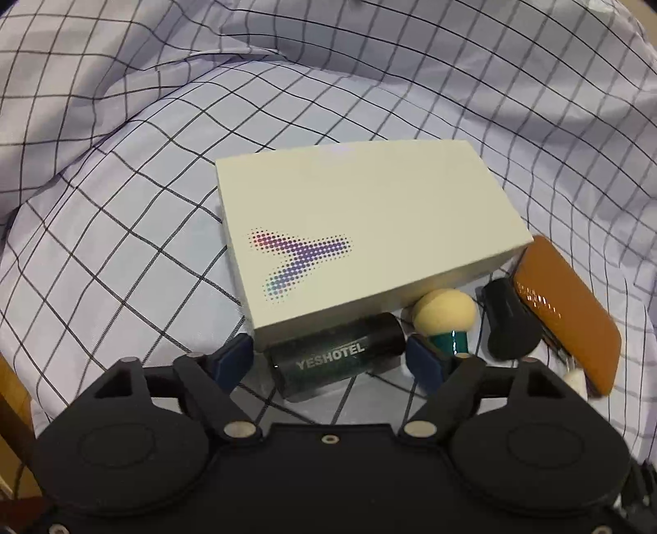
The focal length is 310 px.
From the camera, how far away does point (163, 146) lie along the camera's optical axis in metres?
0.20

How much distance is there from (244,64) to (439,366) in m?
0.34

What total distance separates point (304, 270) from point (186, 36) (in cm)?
31.5

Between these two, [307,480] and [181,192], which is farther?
[181,192]

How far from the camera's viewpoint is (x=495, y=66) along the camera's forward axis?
0.25m

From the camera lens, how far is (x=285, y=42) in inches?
11.02

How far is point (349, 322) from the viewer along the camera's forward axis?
0.15m

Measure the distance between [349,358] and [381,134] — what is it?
21.2 cm

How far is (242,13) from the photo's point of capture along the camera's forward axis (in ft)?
0.80

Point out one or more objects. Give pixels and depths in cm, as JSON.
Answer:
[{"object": "white box", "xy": [361, 222], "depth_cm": 14.1}, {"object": "dark YESHOTEL tube", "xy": [336, 361], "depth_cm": 13.6}, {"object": "sponge puff", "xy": [443, 307], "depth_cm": 15.3}]

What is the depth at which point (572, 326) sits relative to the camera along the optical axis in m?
0.18

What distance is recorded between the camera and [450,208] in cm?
15.9

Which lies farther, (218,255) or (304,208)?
(218,255)

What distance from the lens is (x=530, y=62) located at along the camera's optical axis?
0.22 m

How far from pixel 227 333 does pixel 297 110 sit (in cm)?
21.0

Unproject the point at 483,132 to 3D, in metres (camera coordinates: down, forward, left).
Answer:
(-0.158, 0.297, -0.176)

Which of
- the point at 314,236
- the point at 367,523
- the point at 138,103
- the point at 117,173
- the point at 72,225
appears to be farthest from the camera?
the point at 138,103

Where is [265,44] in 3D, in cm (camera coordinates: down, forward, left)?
(-26.6, 28.6, 7.9)
